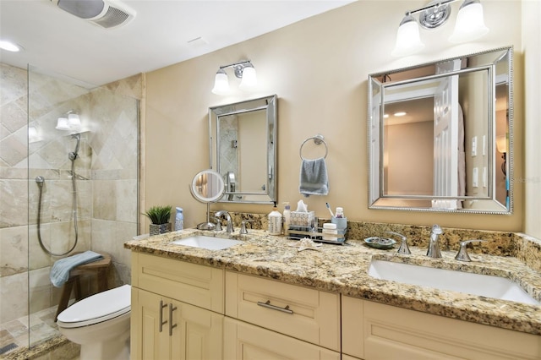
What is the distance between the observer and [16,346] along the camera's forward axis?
67.2 inches

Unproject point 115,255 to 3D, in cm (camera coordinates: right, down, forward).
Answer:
(-138, 67, 217)

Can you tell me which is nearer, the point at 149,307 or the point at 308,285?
the point at 308,285

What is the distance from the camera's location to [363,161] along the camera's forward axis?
1327 millimetres

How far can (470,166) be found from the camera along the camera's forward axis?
1.10 m

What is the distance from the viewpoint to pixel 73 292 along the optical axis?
1.90m

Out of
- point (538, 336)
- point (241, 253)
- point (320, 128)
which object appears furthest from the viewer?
point (320, 128)

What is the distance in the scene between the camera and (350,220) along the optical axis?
52.9 inches

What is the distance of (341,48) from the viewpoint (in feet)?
4.54

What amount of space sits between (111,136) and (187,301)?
178 centimetres

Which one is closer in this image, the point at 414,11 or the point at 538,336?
the point at 538,336

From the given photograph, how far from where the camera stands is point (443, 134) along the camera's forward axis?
1145mm

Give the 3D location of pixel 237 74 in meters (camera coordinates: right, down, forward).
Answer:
(-0.23, -0.73, 1.70)

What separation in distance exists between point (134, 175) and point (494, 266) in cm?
242

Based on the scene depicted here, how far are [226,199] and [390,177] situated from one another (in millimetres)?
1072

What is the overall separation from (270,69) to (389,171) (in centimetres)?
98

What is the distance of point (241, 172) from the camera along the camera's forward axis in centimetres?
171

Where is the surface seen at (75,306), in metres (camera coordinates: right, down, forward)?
(-1.25, 0.81, 1.58)

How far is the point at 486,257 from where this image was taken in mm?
1006

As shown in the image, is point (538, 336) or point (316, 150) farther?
point (316, 150)

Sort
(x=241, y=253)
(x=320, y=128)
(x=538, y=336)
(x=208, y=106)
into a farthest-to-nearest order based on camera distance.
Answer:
1. (x=208, y=106)
2. (x=320, y=128)
3. (x=241, y=253)
4. (x=538, y=336)

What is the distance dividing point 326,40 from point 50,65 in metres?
2.27

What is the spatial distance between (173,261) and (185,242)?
1.15 ft
